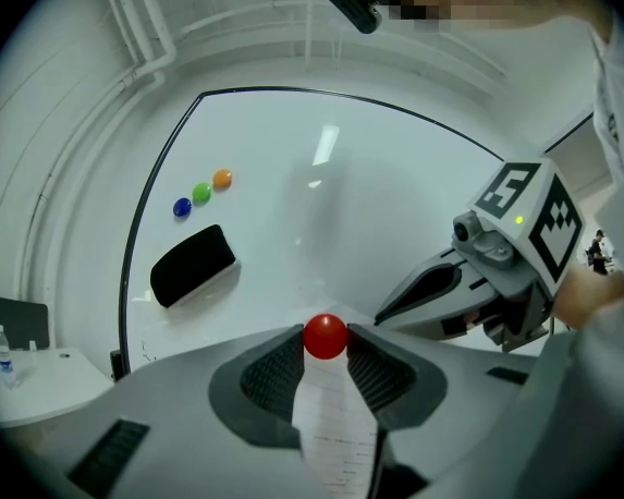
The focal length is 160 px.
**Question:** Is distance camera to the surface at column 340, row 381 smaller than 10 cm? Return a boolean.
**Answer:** false

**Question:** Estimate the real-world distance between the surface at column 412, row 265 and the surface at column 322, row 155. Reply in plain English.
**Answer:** They're about 21.8 cm apart.

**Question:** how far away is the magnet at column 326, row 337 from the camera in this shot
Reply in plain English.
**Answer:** I'd say 11.1 cm.

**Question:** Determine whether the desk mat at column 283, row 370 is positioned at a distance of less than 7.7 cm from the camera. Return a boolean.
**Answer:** I can't spot any desk mat.

